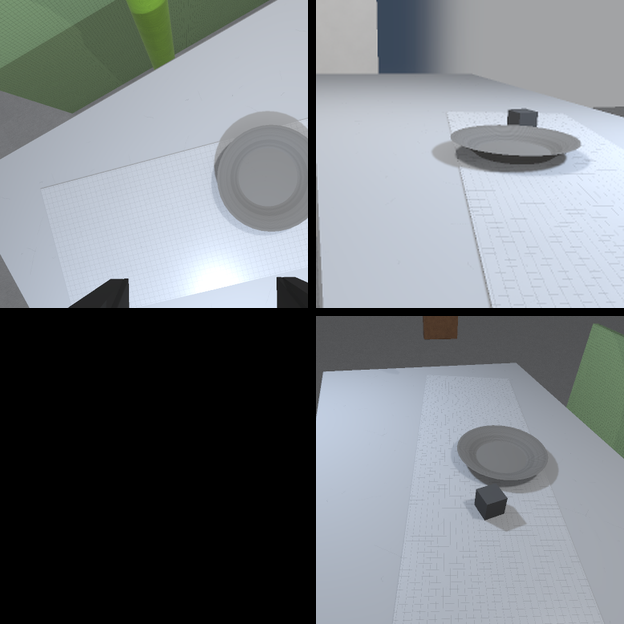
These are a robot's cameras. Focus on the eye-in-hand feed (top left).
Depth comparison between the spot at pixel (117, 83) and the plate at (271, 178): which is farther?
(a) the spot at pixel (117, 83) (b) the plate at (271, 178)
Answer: (a)
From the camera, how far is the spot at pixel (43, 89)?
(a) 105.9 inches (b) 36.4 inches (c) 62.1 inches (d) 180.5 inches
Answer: (b)
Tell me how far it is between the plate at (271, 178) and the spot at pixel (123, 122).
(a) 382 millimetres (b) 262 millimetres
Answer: (b)
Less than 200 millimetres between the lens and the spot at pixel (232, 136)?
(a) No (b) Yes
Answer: (a)
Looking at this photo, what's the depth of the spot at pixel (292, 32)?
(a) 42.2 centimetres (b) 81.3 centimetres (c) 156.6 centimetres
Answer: (a)
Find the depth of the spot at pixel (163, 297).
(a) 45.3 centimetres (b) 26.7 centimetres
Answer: (a)
